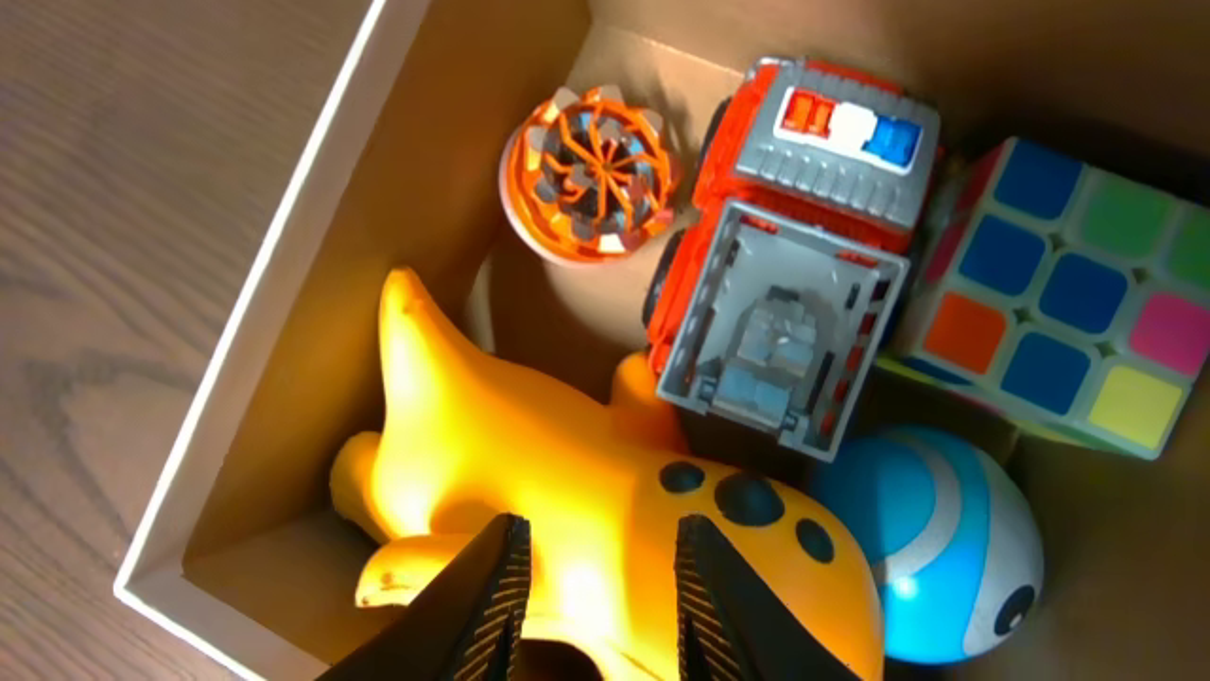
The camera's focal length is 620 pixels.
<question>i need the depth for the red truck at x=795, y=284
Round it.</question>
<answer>Looks like 13 cm.</answer>
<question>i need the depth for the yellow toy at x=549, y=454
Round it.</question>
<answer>Looks like 14 cm.</answer>
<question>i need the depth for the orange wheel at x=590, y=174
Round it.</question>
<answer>Looks like 18 cm.</answer>
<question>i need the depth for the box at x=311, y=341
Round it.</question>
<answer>Looks like 14 cm.</answer>
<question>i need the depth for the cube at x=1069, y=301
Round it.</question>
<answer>Looks like 14 cm.</answer>
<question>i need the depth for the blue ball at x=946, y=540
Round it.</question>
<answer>Looks like 14 cm.</answer>
